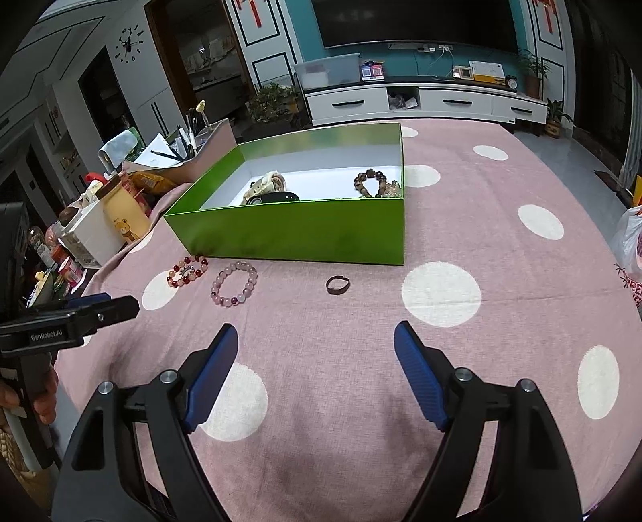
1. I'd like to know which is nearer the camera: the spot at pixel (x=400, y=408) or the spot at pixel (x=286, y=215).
The spot at pixel (x=400, y=408).
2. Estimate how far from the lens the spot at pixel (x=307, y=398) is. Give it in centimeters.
About 15.8 cm.
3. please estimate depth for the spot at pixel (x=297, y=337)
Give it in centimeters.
About 19.5 cm.
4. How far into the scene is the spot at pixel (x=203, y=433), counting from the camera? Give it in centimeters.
About 14.7 cm.
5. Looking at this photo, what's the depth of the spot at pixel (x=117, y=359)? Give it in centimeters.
About 21.2 cm.
